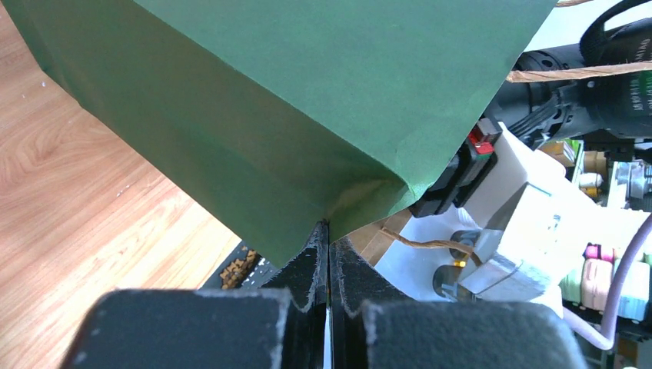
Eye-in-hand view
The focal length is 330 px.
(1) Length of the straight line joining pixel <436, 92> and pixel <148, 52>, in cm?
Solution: 11.4cm.
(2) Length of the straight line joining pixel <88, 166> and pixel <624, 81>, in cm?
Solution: 34.5cm.
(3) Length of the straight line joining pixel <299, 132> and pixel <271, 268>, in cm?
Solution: 30.5cm.
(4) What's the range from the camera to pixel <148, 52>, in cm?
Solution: 13.2cm.
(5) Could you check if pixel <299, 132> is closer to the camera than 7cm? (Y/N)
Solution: N.
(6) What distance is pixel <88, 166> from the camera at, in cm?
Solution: 25.8cm.
